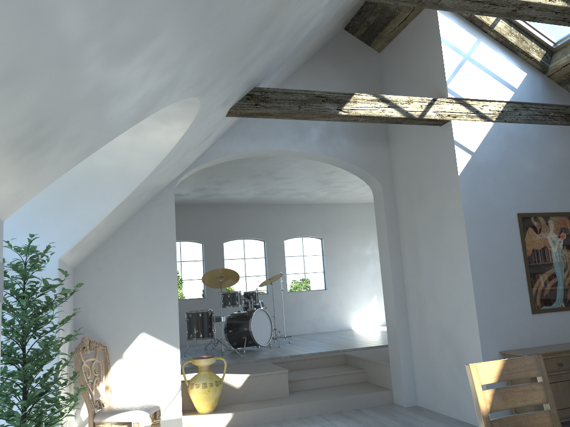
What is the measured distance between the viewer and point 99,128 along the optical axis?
2.14 m

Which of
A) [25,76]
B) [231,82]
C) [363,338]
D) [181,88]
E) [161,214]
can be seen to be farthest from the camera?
[363,338]

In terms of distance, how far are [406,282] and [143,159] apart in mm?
3615

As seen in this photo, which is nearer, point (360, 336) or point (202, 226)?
point (360, 336)

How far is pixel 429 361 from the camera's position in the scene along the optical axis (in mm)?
5614

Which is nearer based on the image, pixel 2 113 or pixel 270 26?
pixel 2 113

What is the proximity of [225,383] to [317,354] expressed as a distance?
1.92 metres

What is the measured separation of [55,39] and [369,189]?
9342 millimetres

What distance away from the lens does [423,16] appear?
561cm

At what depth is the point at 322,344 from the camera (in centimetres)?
843

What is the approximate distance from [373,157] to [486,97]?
1.50 m

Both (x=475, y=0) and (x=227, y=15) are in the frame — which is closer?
(x=227, y=15)

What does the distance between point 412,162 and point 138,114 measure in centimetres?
412

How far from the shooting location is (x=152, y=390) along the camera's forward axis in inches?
198

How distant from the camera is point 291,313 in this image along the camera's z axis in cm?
1092

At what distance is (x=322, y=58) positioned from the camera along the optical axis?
248 inches

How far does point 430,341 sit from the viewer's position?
559cm

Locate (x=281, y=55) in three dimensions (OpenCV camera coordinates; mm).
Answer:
(-27, -1388, 4342)

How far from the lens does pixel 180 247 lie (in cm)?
1055

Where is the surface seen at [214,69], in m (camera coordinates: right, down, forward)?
(-0.41, -0.84, 2.86)

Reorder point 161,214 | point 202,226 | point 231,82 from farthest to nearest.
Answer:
point 202,226
point 161,214
point 231,82

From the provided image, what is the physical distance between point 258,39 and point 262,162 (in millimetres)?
4570

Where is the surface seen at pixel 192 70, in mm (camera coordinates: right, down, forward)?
(-475, -731, 2528)
